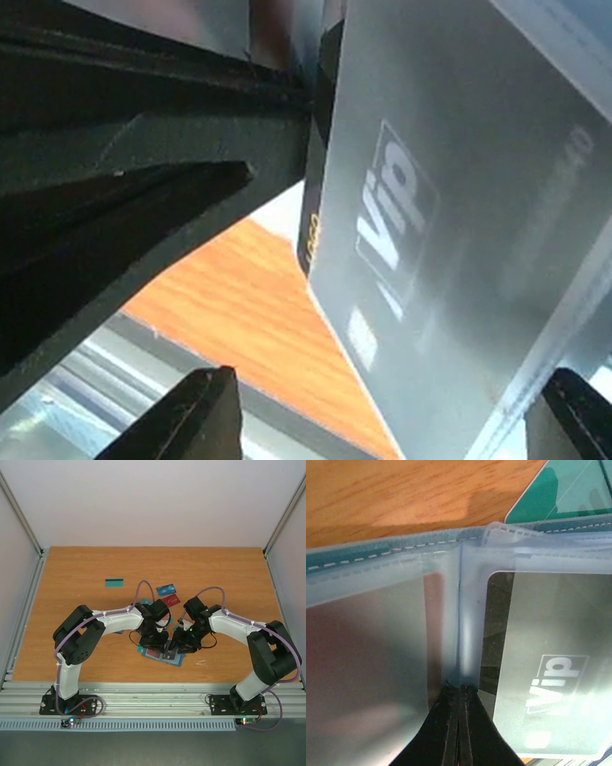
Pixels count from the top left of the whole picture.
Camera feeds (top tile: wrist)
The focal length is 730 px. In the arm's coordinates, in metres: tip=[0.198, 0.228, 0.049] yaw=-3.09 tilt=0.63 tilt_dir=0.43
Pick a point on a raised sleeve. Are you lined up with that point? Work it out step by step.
Raised sleeve: pixel (495, 212)
Where the gripper would land if lowered vertically: (427, 348)
Gap right in the picture ≈ 0.008 m
Gap up in the picture ≈ 0.031 m
Picture right, in the arm's axes = (cos(yaw), sin(yaw)) = (cos(-3.09), sin(-3.09)) = (-0.999, -0.052)
Picture up, in the arm's axes = (-sin(yaw), cos(yaw)) = (0.052, -0.999)
Move = gap right × picture right + gap up × picture up = 0.008 × (-0.999, -0.052) + 0.031 × (0.052, -0.999) = (-0.006, -0.031) m
New position = tip + move = (0.198, 0.228) + (-0.006, -0.031) = (0.192, 0.197) m
Distance to move = √((-0.006)² + (-0.031)²) = 0.032 m
Lined up (within 0.02 m)? 0.032 ≥ 0.02, so no
